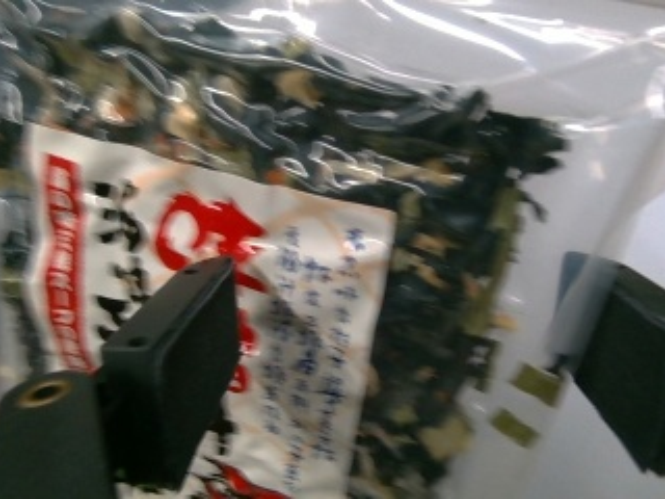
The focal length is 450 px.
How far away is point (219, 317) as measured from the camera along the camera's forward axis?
83mm

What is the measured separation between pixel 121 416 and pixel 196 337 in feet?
0.050

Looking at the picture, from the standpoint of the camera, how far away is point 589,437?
165mm

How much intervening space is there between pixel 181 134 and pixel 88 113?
0.081ft

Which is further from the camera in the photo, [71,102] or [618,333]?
[71,102]

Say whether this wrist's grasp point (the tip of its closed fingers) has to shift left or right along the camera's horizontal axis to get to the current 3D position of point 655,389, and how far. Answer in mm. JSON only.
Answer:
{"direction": "right", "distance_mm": 33}

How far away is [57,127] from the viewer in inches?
4.21

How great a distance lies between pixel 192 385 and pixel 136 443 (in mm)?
11

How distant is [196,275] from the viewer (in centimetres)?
8.6

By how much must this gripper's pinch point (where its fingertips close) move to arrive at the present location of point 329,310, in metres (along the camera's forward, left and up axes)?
(-0.021, 0.016, -0.006)

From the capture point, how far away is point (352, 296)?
8.9 centimetres

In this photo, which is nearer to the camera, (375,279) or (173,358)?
(173,358)

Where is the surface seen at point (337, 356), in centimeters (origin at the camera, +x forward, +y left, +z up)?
(9.2, -0.1, -2.2)

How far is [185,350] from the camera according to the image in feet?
0.229

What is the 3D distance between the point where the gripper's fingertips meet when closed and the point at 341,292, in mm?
26

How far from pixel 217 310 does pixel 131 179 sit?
0.041m

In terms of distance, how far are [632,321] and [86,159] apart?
0.375 ft

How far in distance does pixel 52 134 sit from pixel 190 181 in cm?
3.7

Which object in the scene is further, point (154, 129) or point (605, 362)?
point (154, 129)

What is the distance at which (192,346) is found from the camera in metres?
0.072

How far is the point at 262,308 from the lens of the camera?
0.314 ft

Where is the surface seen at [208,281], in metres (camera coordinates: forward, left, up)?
(0.083, 0.022, -0.006)

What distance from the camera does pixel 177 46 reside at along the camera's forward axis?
96 mm

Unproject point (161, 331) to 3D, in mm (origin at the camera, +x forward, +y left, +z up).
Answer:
(67, 25, -12)
